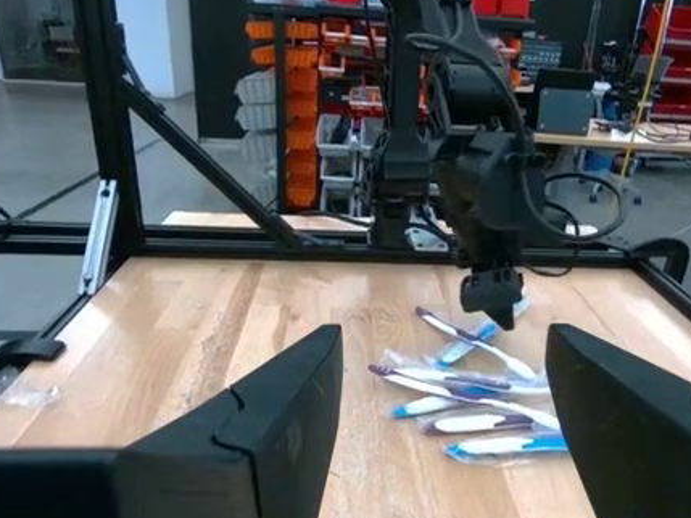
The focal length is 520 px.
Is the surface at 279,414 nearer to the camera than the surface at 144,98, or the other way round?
surface at 279,414
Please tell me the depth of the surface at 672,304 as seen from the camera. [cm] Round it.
64
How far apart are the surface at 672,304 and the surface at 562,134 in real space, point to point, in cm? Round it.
176
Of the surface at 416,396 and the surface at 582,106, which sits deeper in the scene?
surface at 582,106
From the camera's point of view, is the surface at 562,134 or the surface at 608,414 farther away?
surface at 562,134
